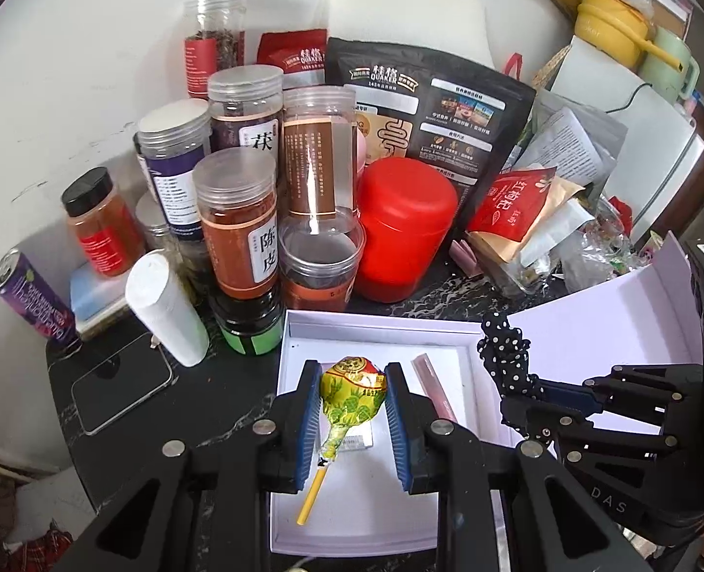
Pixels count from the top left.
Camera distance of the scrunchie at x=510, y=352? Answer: approx. 0.155 meters
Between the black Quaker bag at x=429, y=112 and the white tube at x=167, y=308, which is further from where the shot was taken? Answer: the black Quaker bag
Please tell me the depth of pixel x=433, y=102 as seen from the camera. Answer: approx. 0.274 meters
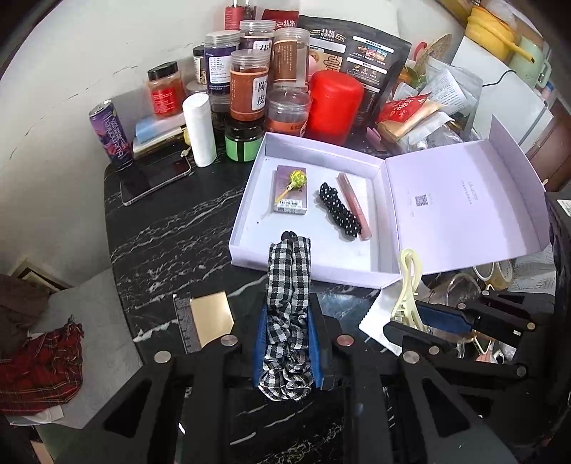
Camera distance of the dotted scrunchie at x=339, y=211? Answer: approx. 0.324 meters
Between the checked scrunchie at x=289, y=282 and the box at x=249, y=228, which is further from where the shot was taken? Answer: the box
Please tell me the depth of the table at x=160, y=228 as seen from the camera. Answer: approx. 0.304 meters
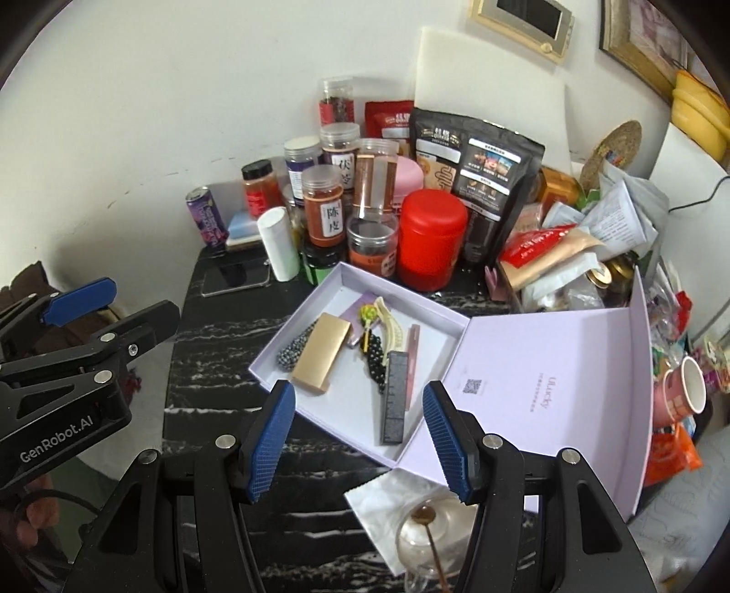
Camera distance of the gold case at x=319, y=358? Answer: approx. 0.358 meters
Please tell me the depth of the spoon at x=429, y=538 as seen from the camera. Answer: approx. 0.240 meters
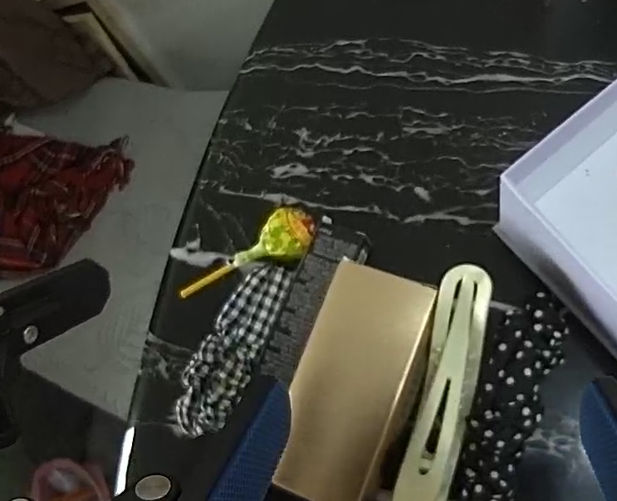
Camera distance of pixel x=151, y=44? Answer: approx. 0.791 meters
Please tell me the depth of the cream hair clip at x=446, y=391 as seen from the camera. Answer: approx. 0.201 meters
